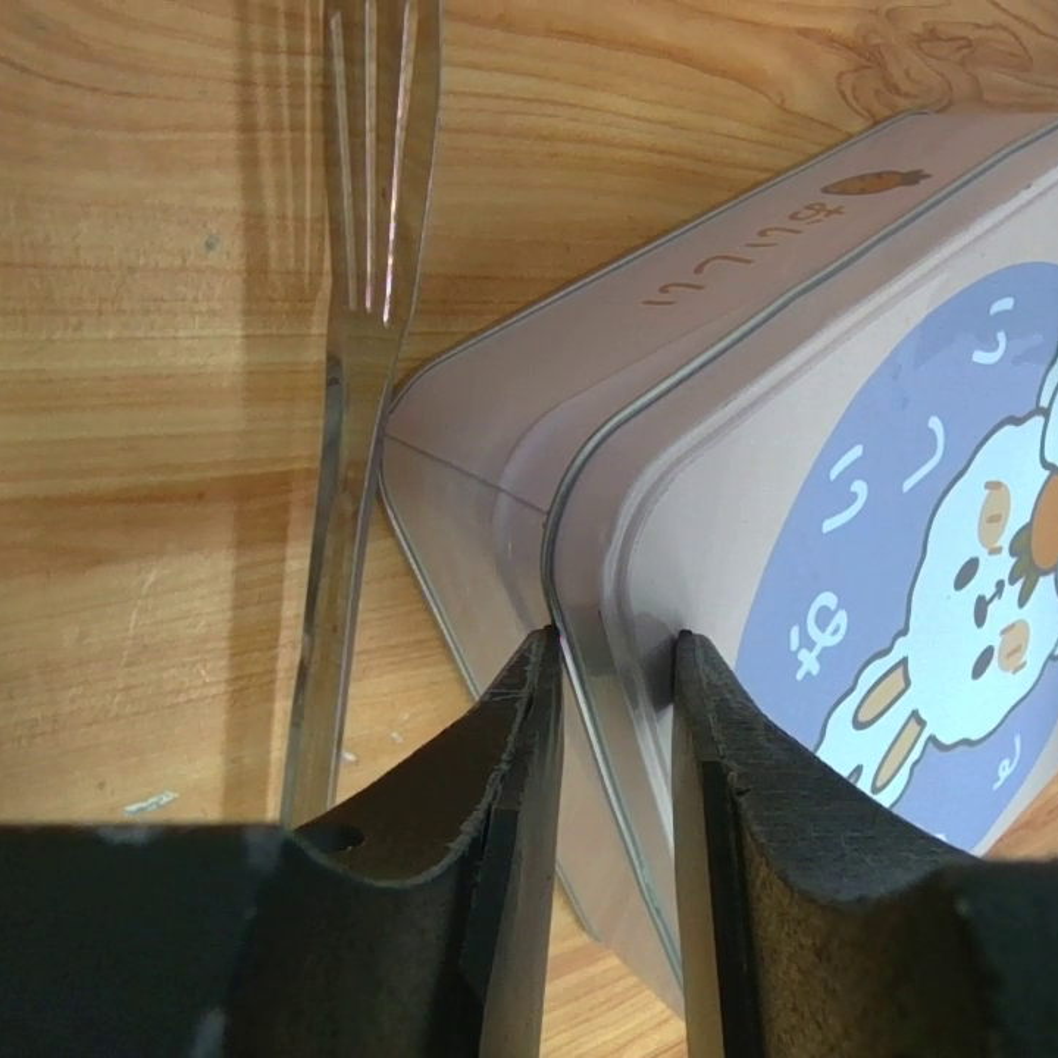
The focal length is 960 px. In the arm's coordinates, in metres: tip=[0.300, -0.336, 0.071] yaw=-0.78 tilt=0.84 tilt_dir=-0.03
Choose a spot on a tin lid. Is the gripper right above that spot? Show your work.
Tin lid: pixel (905, 507)
Where the gripper would land: (618, 659)
Offset right in the picture ~ 0.067 m
Offset up in the picture ~ 0.013 m
Picture right, in the arm's axes = (cos(yaw), sin(yaw)) = (cos(-0.78), sin(-0.78)) = (0.711, -0.703)
Picture up, in the arm's axes = (-sin(yaw), cos(yaw)) = (0.703, 0.711)
Move = offset right * picture right + offset up * picture up = 0.067 * (0.711, -0.703) + 0.013 * (0.703, 0.711) = (0.057, -0.038) m
New position = tip + move = (0.300, -0.336) + (0.057, -0.038) = (0.357, -0.374) m
Distance to move = sqrt(0.057**2 + (-0.038)**2) = 0.069 m
Lined up (within 0.02 m)? 0.069 >= 0.02, so no
